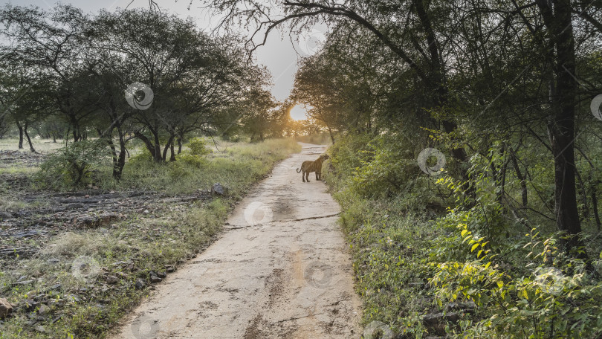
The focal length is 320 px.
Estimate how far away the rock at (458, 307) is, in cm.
339.8
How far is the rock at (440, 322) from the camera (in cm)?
333.6
